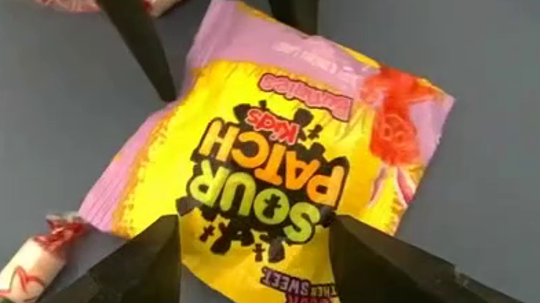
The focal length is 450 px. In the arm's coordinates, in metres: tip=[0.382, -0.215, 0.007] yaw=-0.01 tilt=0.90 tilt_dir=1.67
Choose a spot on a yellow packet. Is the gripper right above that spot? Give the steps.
Yellow packet: pixel (273, 175)
Where the gripper would land: (255, 243)
Offset right in the picture ≈ 0.006 m
Offset up in the picture ≈ 0.014 m
Picture right, in the arm's axes = (cos(yaw), sin(yaw)) = (cos(-0.01), sin(-0.01)) = (1.000, -0.010)
Picture up, in the arm's axes = (-sin(yaw), cos(yaw)) = (0.010, 1.000)
Move = offset right × picture right + offset up × picture up = 0.006 × (1.000, -0.010) + 0.014 × (0.010, 1.000) = (0.006, 0.014) m
Goal = tip + move = (0.382, -0.215) + (0.006, 0.014) = (0.388, -0.201) m
Length of the move = √(0.006² + 0.014²) = 0.015 m
Lined up (within 0.02 m)? 0.015 < 0.02, so yes
